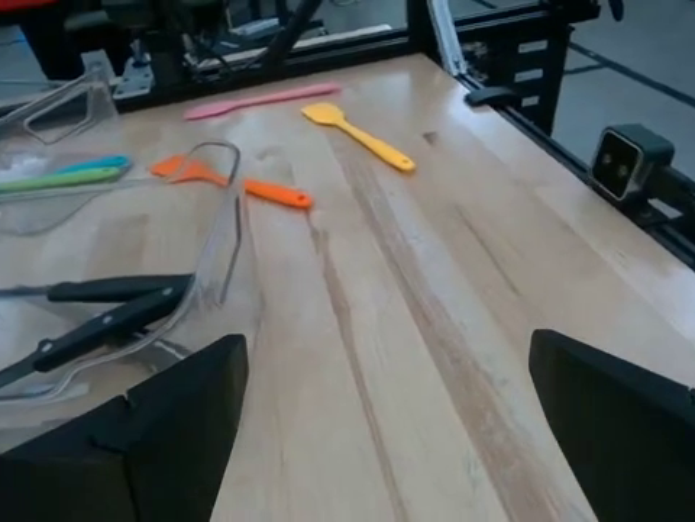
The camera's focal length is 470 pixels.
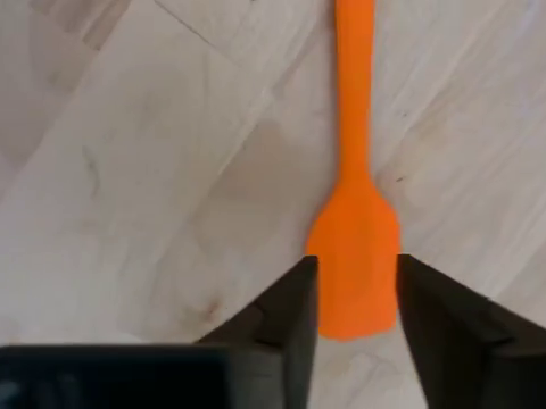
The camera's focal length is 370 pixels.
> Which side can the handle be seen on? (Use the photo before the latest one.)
left
